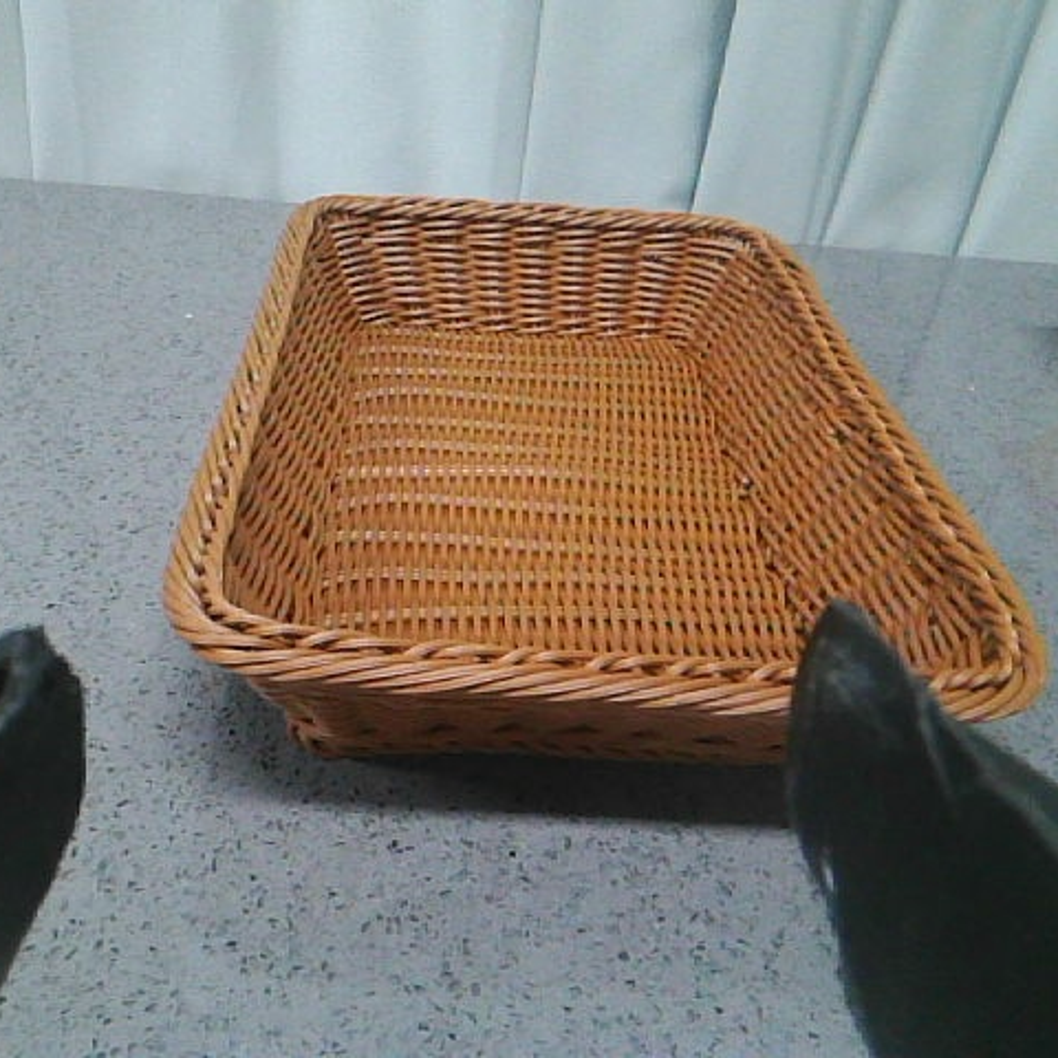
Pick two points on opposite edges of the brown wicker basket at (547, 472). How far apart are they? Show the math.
Actual span ≈ 24.1 cm
Edges: (198, 473), (943, 485)
Apparent span = √((943 − 198)² + (485 − 473)²) = 745 px
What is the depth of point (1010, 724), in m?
0.366
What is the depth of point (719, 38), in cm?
66.1
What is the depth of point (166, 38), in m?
0.657
